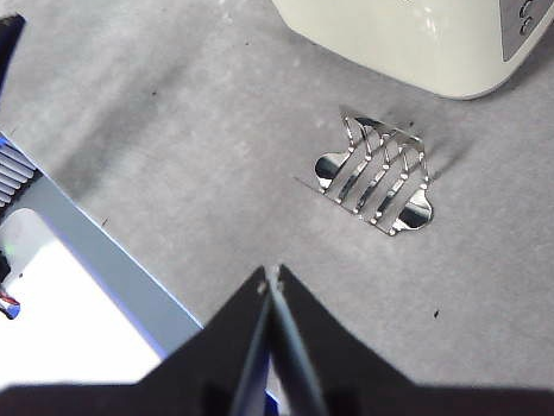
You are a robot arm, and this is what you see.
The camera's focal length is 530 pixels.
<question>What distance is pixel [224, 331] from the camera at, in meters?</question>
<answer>around 0.096 meters</answer>
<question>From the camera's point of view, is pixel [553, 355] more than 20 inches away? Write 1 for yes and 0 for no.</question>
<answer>0</answer>
